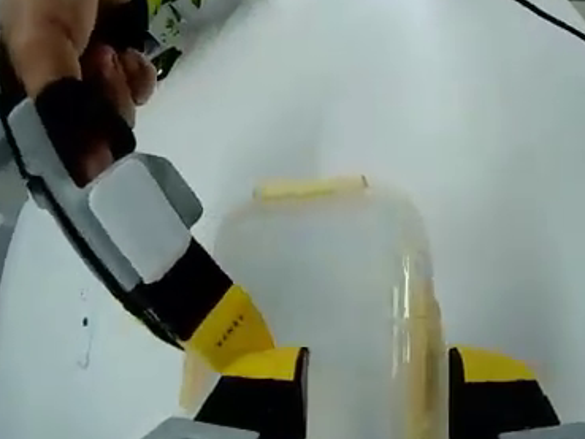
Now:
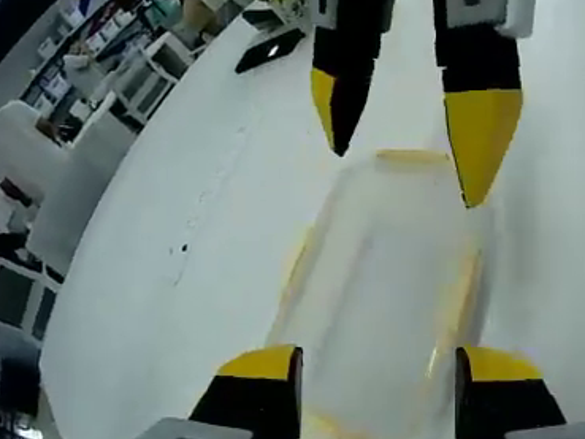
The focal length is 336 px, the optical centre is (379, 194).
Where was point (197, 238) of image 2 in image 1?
[95, 311]
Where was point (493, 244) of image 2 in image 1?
[429, 277]
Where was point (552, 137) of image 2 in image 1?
[475, 133]
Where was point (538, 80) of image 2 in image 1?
[446, 69]
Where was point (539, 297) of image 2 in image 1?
[498, 329]
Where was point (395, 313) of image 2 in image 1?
[329, 378]
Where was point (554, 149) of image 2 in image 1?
[479, 148]
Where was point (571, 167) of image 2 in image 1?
[504, 166]
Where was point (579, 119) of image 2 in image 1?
[503, 108]
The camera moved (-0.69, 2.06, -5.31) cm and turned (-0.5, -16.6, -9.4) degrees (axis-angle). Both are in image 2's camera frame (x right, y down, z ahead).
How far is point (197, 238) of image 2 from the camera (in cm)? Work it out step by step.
In image 1: (95, 311)
Lens distortion: too large to triangulate
Depth ≈ 39.2 cm
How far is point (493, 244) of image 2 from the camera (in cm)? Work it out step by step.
In image 1: (429, 277)
Lens distortion: small
Without the rotation = (429, 277) rotated by (0.5, 16.6, 9.4) degrees = (519, 297)
Shift in y = 297 - 244 = 53 px
Pixels from centre = 297 - 194 = 103 px
Depth = (focal length · move down - pixels from centre · move ahead) / shift = (336 · 2.06 - 103 · (-5.31)) / 53 = (692.16 - (-546.93)) / 53 = 1239.09 / 53 = 23.4 cm
